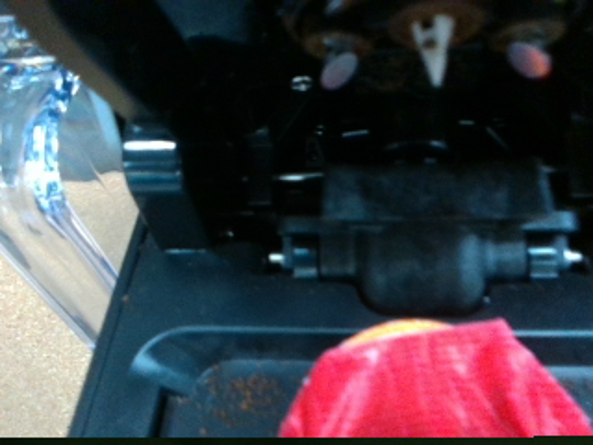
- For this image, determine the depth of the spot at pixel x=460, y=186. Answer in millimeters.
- 79 mm
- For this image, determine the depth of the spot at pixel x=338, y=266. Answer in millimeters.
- 107 mm
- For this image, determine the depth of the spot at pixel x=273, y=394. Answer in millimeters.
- 102 mm
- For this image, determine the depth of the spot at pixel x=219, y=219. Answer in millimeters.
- 119 mm
